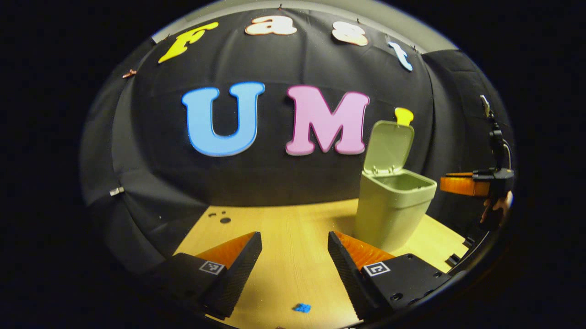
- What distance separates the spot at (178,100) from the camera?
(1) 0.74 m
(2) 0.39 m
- 2
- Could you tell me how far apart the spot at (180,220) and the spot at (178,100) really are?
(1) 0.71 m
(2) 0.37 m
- 1
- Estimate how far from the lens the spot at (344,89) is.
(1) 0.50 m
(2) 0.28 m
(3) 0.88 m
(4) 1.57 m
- 1
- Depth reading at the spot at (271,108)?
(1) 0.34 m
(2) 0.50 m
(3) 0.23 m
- 2
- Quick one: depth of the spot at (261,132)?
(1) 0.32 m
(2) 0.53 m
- 2
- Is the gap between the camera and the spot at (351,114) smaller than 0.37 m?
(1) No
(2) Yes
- 1
